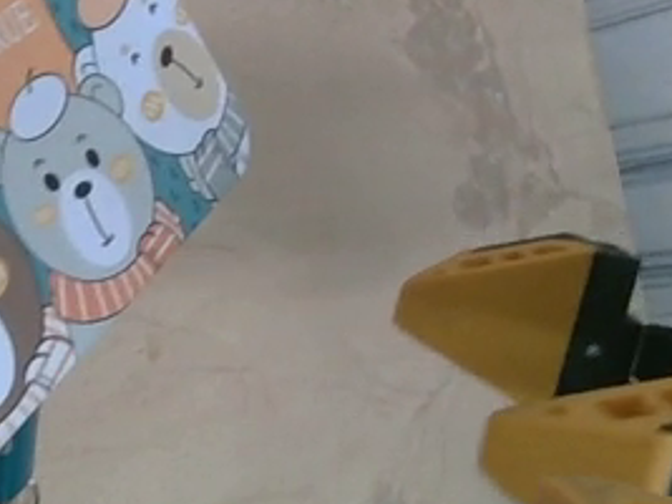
What's the front-to-back distance from point (202,91) to point (401,273), relative to the camera?
My estimate is 8.0 inches.
Estimate the true distance between the padlock @ (16,475) and point (330,132).
Roughly 8.5 inches in a straight line.
From where this photo was taken, how far away is the padlock @ (16,475)?
I'd say 10.6 inches.
Looking at this photo, what's the depth of point (268,409)?
About 14.7 inches from the camera.
